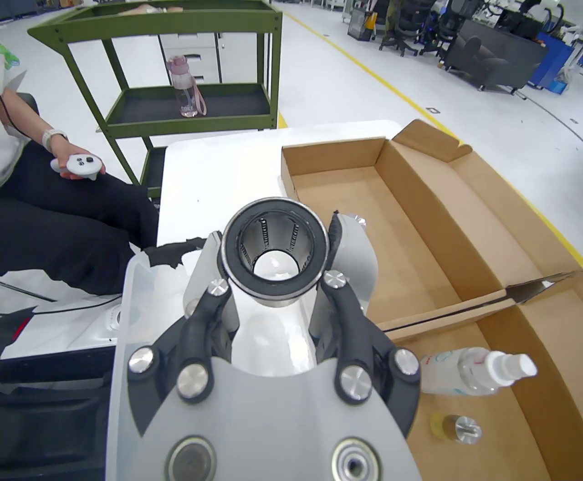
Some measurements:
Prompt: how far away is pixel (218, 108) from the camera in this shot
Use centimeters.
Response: 97.2

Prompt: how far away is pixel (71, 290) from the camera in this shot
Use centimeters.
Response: 52.9

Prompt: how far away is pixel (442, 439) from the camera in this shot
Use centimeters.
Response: 20.8

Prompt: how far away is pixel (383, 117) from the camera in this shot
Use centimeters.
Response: 182.3

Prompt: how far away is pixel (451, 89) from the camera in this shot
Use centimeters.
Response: 231.4

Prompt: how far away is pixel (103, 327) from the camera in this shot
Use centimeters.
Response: 47.7

